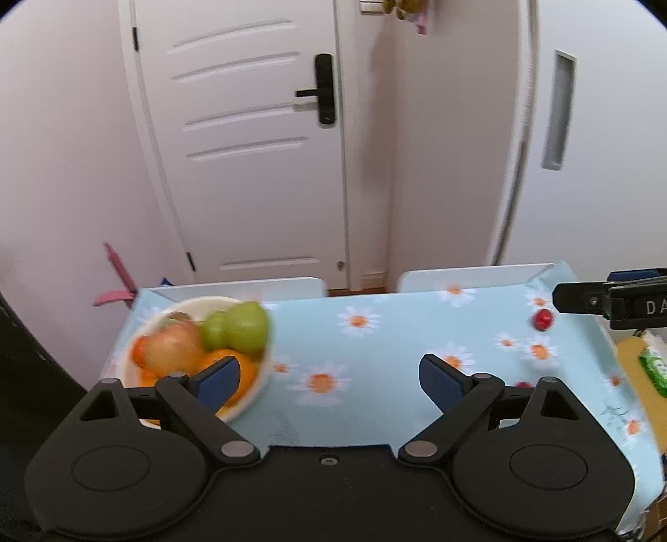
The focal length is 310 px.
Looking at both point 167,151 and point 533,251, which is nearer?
point 533,251

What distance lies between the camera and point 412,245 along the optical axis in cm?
101.8

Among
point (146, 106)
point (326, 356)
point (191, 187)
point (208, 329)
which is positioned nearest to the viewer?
point (208, 329)

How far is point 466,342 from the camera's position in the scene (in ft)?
1.202

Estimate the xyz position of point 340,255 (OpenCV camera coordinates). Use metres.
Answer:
(0.051, -0.156, 1.468)

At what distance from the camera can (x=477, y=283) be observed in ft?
1.412

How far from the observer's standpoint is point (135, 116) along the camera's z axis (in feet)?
3.072

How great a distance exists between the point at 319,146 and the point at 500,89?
867mm

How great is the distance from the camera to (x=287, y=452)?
0.060 m

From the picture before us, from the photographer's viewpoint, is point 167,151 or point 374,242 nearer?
point 167,151

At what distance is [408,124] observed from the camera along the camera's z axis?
2.835ft

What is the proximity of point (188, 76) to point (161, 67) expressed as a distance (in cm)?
13.0

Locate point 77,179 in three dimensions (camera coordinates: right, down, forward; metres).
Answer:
(-0.781, -0.337, 0.681)

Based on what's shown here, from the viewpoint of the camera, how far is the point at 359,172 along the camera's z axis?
1194 mm

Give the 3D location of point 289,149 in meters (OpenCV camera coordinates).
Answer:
(-0.159, -0.544, 1.119)

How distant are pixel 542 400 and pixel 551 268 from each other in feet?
1.484

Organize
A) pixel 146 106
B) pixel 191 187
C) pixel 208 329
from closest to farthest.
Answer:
pixel 208 329
pixel 146 106
pixel 191 187

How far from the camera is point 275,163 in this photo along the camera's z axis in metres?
1.156

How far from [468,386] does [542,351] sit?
344 millimetres

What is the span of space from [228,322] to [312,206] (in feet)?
3.443

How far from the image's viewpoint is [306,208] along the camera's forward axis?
4.255 ft

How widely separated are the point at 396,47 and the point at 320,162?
1.805 ft

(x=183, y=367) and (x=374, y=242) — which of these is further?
(x=374, y=242)
